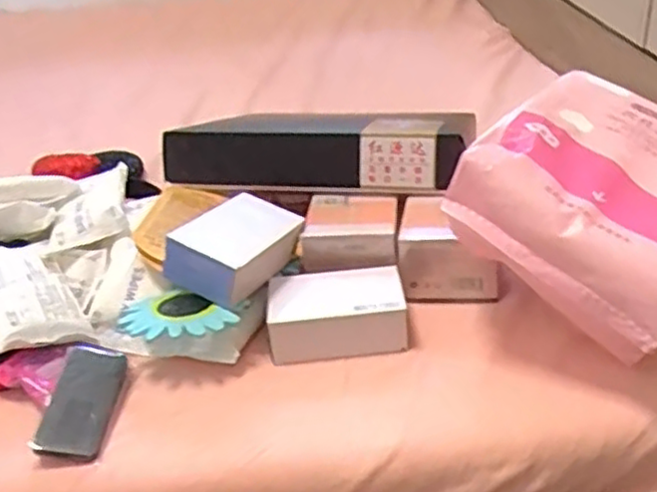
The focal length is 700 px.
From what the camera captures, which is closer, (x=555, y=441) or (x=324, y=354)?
(x=555, y=441)

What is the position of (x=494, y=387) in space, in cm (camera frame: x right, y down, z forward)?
(10.7, 9.2, 44.7)

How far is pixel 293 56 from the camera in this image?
112.5 centimetres

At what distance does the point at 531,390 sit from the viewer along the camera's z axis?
0.443 metres

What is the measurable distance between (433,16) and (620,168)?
0.938 metres

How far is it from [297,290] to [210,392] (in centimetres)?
9.5

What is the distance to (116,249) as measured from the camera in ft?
1.778

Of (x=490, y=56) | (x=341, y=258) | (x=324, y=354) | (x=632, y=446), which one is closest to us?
(x=632, y=446)

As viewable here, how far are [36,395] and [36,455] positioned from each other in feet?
0.159

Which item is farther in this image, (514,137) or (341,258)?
(341,258)

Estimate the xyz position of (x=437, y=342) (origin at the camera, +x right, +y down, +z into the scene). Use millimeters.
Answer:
(77, 68, 494)

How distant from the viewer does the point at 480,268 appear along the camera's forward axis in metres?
0.522

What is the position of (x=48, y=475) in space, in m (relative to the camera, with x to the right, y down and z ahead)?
(-0.170, 0.139, 0.427)

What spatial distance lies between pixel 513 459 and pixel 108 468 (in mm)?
244

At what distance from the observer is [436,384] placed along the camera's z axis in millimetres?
456

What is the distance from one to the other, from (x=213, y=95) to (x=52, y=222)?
508 mm

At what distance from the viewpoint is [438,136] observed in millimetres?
555

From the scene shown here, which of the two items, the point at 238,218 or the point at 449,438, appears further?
the point at 238,218

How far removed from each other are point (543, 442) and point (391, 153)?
257mm

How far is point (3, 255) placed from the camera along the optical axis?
530mm

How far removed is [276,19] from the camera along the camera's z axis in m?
1.280

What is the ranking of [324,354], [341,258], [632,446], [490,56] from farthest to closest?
[490,56], [341,258], [324,354], [632,446]

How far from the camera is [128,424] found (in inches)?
17.82
